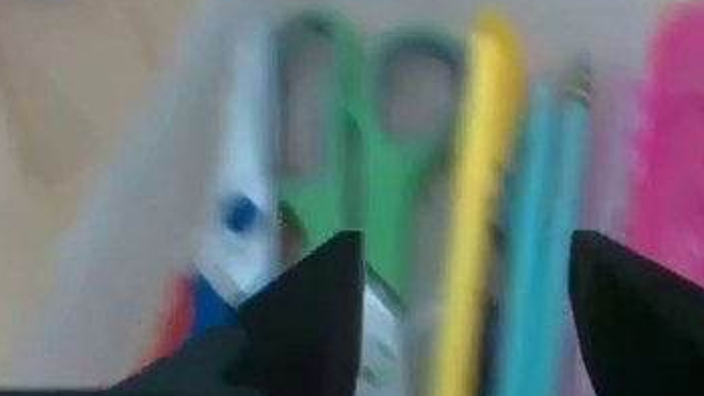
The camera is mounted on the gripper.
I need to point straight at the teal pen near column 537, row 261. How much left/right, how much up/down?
Getting the TCP in line with the teal pen near column 537, row 261 takes 2.5 cm right and 3.5 cm down.
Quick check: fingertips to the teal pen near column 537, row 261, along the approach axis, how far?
Along the gripper's pointing direction, the teal pen near column 537, row 261 lies ahead of the fingertips by 5.6 cm.
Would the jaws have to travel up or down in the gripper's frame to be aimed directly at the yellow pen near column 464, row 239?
In the gripper's frame, pointing straight at the yellow pen near column 464, row 239 requires the gripper to move down.
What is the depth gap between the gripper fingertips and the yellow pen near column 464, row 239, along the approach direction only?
Along where the gripper points, the separation between its tips and the yellow pen near column 464, row 239 is 6.2 cm.
